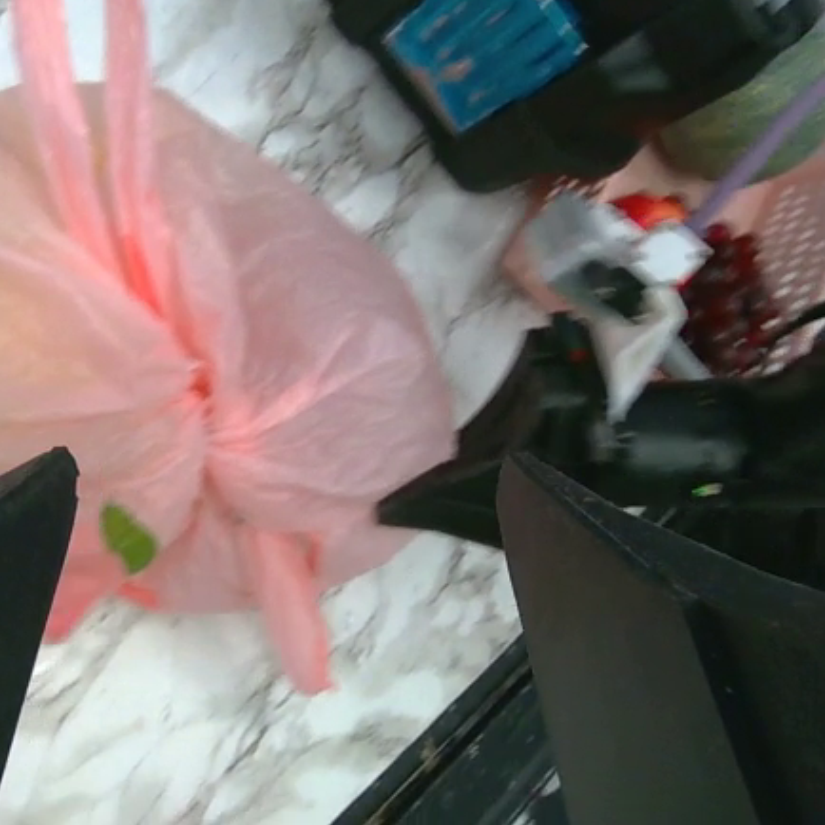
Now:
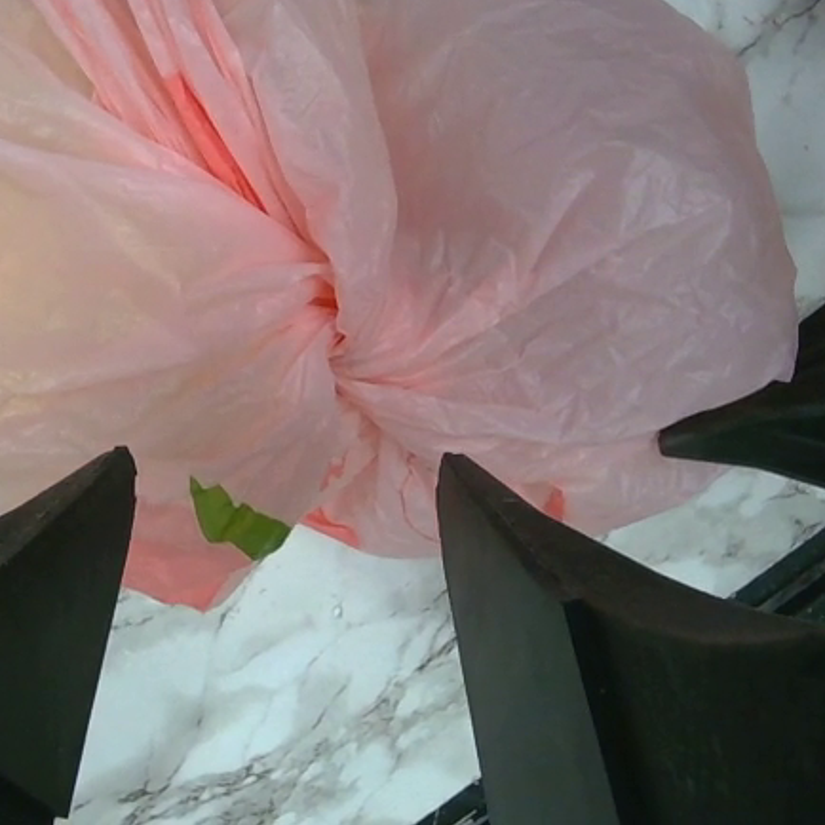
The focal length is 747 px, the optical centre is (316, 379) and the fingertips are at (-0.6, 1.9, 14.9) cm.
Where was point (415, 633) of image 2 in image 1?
[226, 735]
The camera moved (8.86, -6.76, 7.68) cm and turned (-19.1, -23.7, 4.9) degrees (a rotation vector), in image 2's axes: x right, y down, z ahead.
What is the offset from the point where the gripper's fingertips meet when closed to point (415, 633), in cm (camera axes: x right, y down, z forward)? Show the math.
Match in image 1: (226, 735)
Lens distortion: small
Without the rotation = (226, 735) rotated by (19.1, 23.7, -4.9) degrees = (558, 461)
Disparity in y = 461 − 633 = -172 px
Pixels from centre = 461 − 379 = 82 px
Depth = (focal length × move down − pixels from centre × move ahead) / disparity = (747 × (-6.76) − 82 × 7.68) / (-172) = (-5049.72 − 629.76) / (-172) = -5679.48 / (-172) = 33.0 cm
Right of the camera = (x − centre x) × depth / focal length = (415 − 316) × 33.0 / 747 = 4.4 cm
Down from the camera = (y − centre y) × depth / focal length = (633 − 379) × 33.0 / 747 = 11.2 cm
Offset = (right, down, depth) − fingertips = (4.4, 11.2, 33.0) − (-0.6, 1.9, 14.9) = (5.0, 9.3, 18.1) cm
Between the fingers? no
